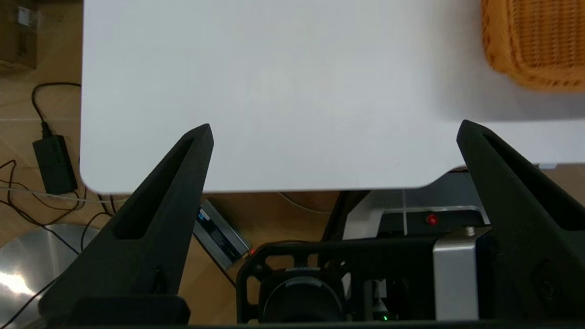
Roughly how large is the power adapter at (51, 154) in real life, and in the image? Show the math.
True span ~ 23.5 cm
Edges: (42, 123), (63, 193)
Apparent span = sqrt((63 - 42)**2 + (193 - 123)**2) = 73 px
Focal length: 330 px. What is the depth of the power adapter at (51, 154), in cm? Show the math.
Distance = focal length * true span / apparent span = 330 * 23.5 / 73 = 106.2 cm
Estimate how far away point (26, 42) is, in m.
1.025
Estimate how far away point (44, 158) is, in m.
1.050
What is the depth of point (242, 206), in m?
1.022
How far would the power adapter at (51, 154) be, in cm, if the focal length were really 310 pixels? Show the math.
Distance = focal length * true span / apparent span = 310 * 23.5 / 73 = 99.8 cm
